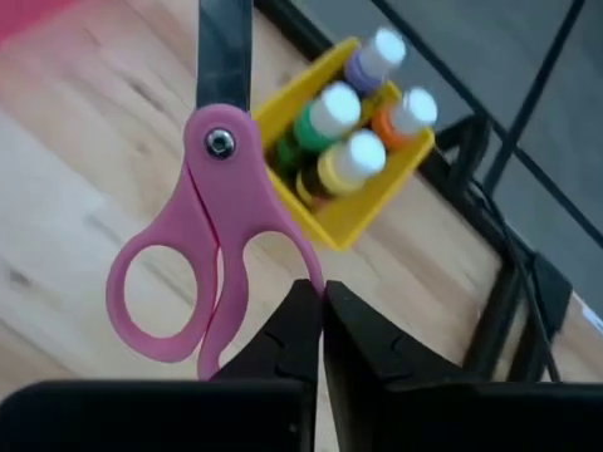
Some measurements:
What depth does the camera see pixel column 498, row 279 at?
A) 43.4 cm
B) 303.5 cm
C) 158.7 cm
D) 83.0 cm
A

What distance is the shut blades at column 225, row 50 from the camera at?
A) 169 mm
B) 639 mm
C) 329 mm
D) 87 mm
D

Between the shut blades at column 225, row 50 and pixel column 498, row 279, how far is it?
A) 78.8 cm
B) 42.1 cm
B

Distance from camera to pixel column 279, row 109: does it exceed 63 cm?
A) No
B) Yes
A

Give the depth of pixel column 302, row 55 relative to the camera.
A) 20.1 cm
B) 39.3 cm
B

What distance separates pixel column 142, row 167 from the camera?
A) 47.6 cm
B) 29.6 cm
B

